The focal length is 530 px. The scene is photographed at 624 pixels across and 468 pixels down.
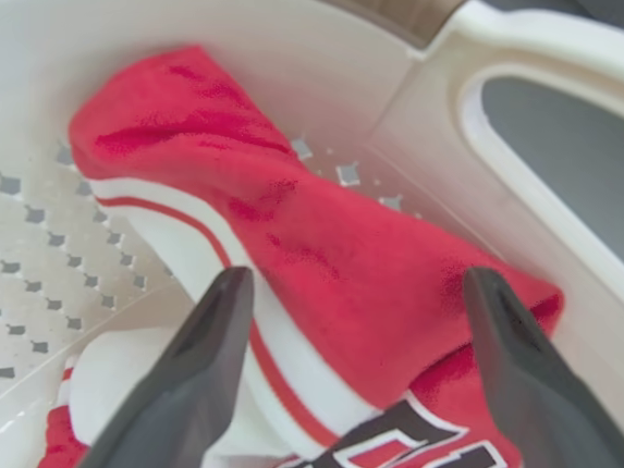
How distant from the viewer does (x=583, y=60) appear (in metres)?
0.067

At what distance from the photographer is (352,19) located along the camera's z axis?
3.50 inches

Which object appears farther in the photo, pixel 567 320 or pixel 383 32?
pixel 567 320

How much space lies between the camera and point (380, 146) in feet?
0.371

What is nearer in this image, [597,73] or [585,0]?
[597,73]

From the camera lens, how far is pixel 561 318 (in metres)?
0.110

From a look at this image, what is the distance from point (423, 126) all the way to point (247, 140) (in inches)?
1.45

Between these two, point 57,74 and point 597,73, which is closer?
point 597,73

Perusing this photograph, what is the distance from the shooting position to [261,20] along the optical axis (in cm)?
9.8

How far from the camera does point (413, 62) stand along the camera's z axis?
9.0cm

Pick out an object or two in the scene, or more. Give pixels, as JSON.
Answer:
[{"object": "jersey", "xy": [347, 265]}]

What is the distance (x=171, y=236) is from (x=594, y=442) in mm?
98

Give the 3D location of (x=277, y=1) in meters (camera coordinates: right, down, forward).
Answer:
(-0.006, -0.040, 0.093)

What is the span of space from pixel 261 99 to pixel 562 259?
0.235 ft

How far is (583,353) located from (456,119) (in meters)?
0.062

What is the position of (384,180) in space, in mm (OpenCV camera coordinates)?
(17, -12, 120)

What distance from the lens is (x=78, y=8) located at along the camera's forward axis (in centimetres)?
9.8

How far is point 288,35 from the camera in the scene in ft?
0.324
